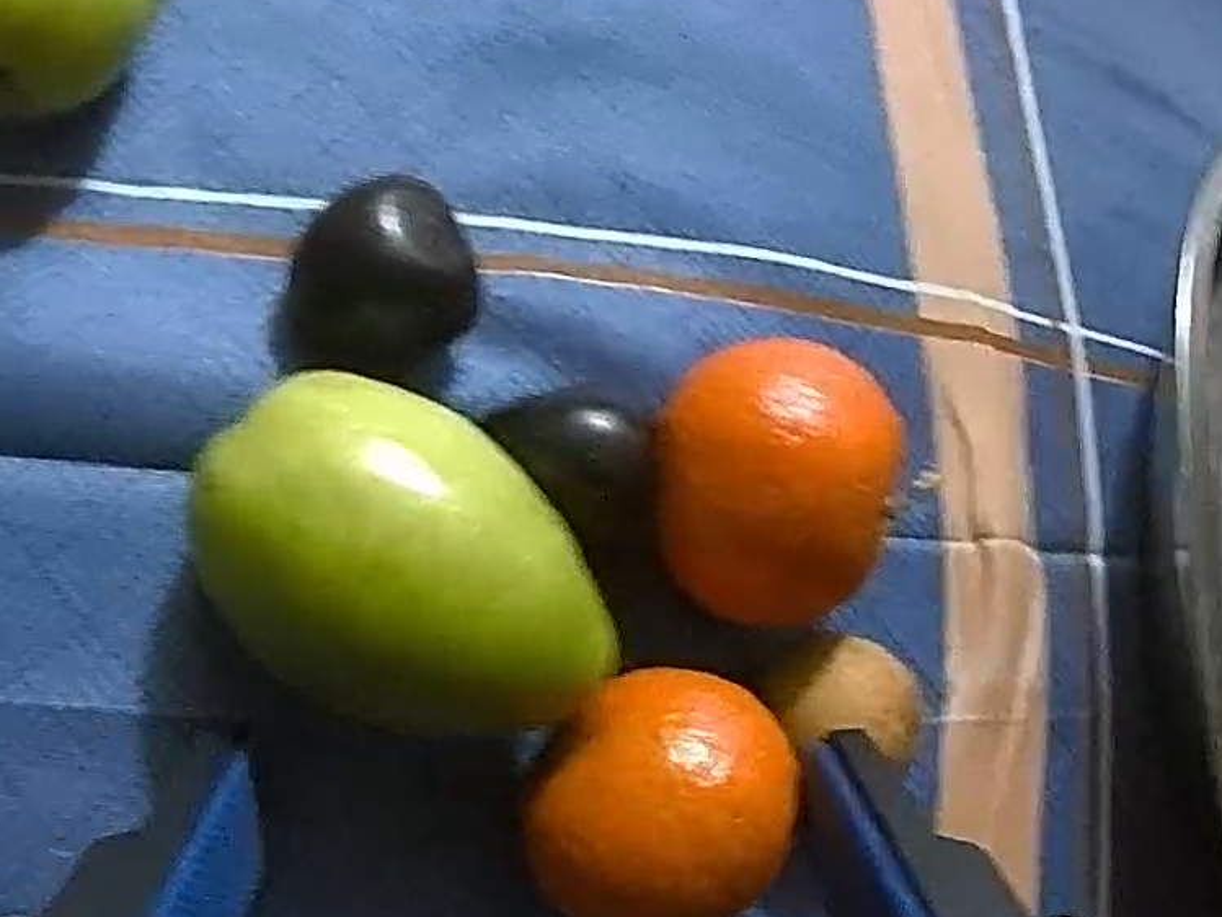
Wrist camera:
If the picture were flipped upside down, would the dark fruit at pixel (x=387, y=287) be below the green fruit at pixel (x=377, y=552)?
Answer: yes
If rows were numbered upward starting from the bottom edge, which of the dark fruit at pixel (x=387, y=287) or the green fruit at pixel (x=377, y=552) would be in a lower-numbered row?
Answer: the green fruit
Stitching this image onto the right end of a panorama, would the dark fruit at pixel (x=387, y=287) sit nearer the stitch line than the far edge?
Answer: yes
